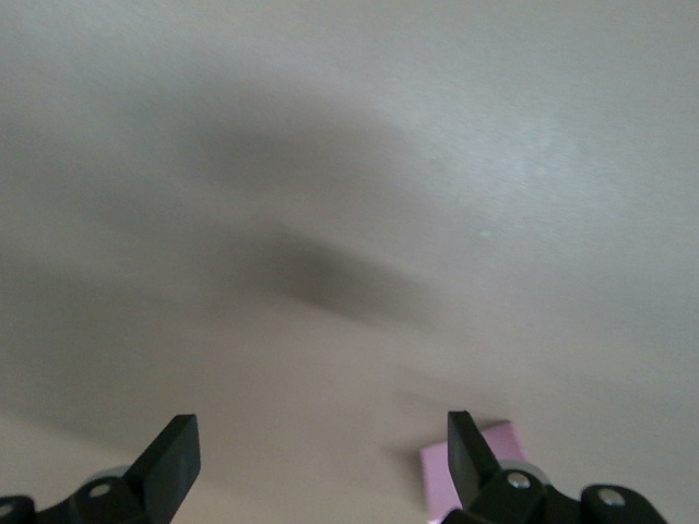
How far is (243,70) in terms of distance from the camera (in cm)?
22.2

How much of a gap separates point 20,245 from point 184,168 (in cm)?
12.2

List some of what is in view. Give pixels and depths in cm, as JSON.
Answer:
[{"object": "pink block", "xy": [438, 480], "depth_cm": 25.7}]

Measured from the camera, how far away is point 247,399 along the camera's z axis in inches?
11.02

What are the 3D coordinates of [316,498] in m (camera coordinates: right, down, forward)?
(-0.026, 0.167, 0.299)

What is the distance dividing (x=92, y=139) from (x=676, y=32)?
0.309 metres

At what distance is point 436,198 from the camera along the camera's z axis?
23.3 centimetres

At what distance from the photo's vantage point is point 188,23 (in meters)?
0.218

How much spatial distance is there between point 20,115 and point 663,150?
0.352 meters

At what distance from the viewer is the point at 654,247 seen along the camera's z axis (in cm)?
23.1

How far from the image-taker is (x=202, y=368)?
0.905 feet

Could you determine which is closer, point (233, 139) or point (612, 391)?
point (233, 139)

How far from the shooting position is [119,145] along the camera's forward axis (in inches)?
9.41

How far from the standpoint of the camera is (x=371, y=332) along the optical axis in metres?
0.259

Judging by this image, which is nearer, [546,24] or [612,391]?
[546,24]

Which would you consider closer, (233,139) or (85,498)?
(85,498)

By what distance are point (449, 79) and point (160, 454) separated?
0.676ft

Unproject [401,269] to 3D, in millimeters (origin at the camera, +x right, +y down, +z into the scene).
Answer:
(29, 3, 247)
